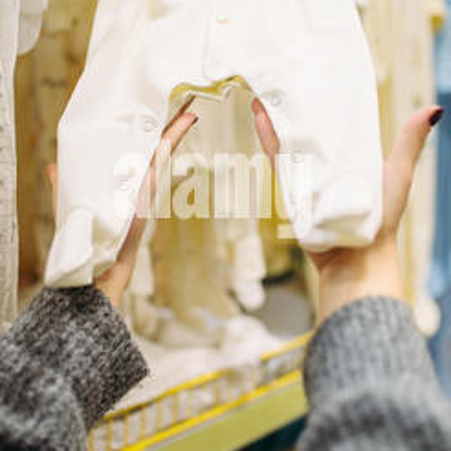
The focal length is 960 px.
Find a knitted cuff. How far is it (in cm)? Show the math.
Position in the image: (83, 345)
Endpoints: (37, 296), (125, 393)
Size in pixels = √((125 − 37)² + (393 − 296)²) = 131 px
Real size ≈ 10.8 cm
Depth = focal length × real size / size in pixels = 960 × 10.8 / 131 = 79.1 cm
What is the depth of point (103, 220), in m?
0.820
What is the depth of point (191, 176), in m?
0.883
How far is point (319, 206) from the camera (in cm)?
81.8
